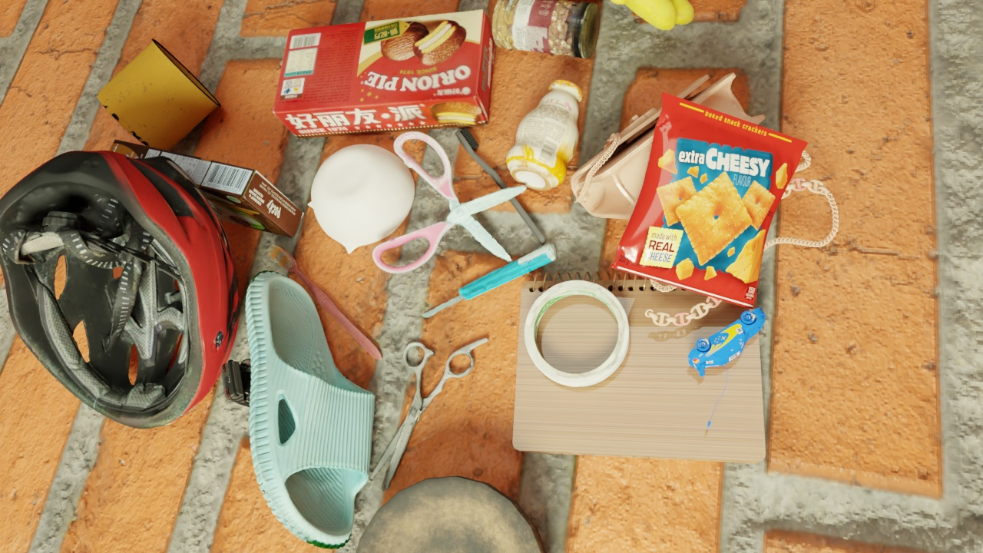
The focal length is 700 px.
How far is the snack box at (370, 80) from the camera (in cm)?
78.4
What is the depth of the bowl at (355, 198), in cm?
74.9
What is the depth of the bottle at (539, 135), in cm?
70.8
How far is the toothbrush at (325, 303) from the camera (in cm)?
73.2
